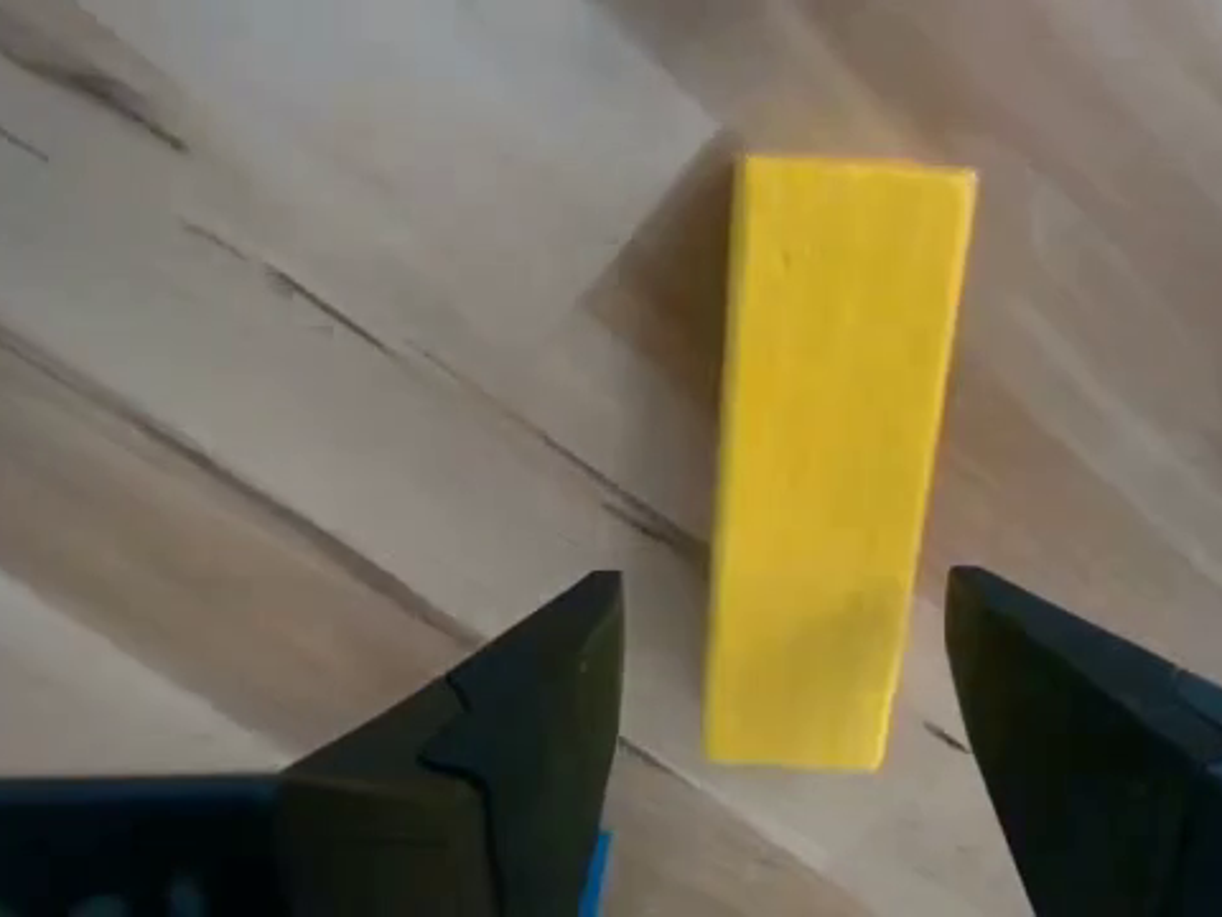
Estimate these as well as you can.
Based on the photo, is the yellow bar @ (x=833, y=454) too wide to grip with fingers that open to 0.7 in? Return a boolean.
=> true
hey, quick one: which side does the yellow bar @ (x=833, y=454) need to scoot toward to be centred horizontally in the picture?
=> left
